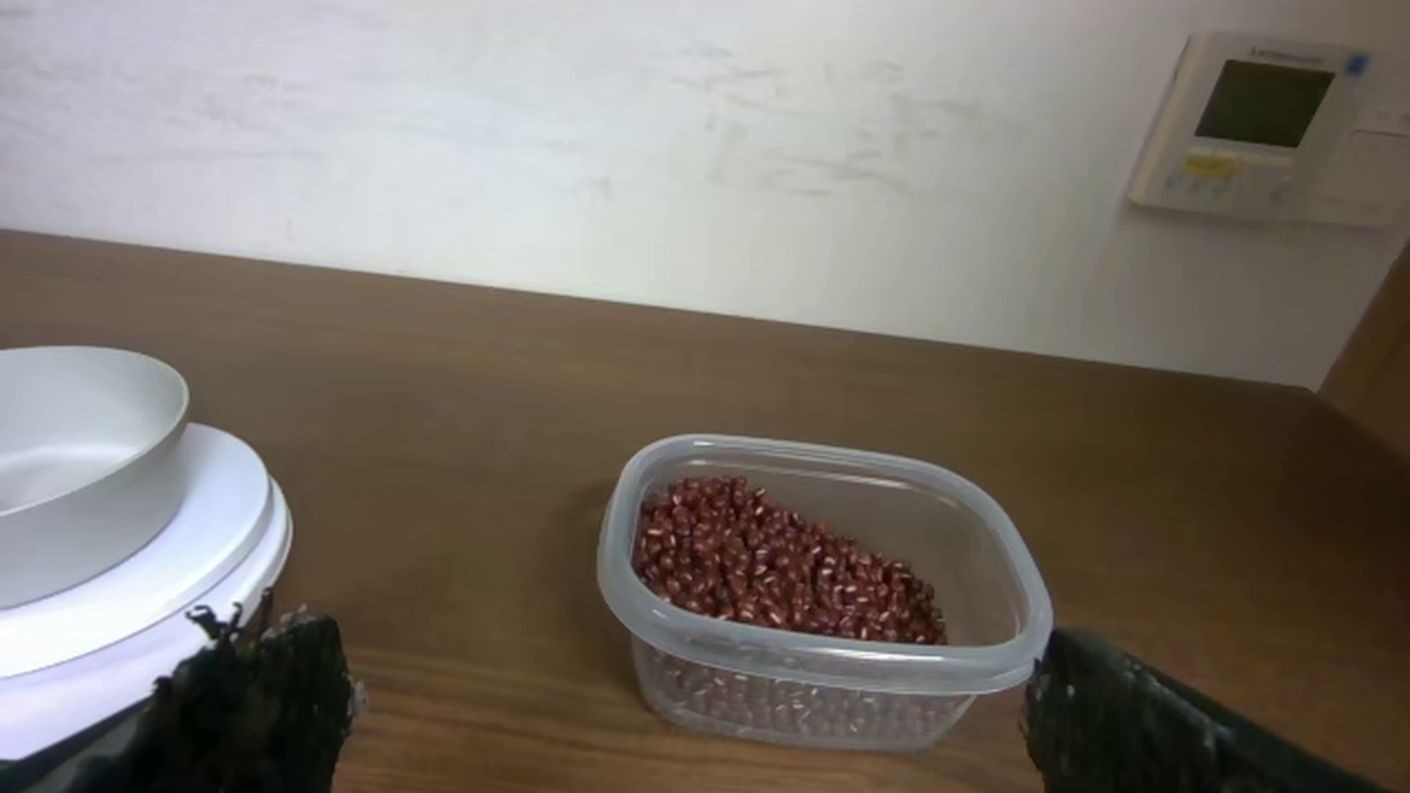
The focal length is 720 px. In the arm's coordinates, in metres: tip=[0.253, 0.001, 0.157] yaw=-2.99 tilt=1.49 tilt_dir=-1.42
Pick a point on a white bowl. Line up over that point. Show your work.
White bowl: pixel (95, 399)
Where the gripper would land: below the image
Offset right in the image ≈ -0.252 m
Offset up in the image ≈ 0.195 m
Image right, in the arm's axes = (cos(yaw), sin(yaw)) = (cos(-2.99), sin(-2.99)) = (-0.989, -0.151)
Image up, in the arm's axes = (-sin(yaw), cos(yaw)) = (0.151, -0.989)
Move = offset right × image right + offset up × image up = -0.252 × (-0.989, -0.151) + 0.195 × (0.151, -0.989) = (0.279, -0.155) m
Goal = tip + move = (0.253, 0.001) + (0.279, -0.155) = (0.532, -0.154) m
Length of the move = √(0.279² + (-0.155)²) = 0.319 m
Lined up before moving (within 0.02 m)? 0.319 ≥ 0.02, so no
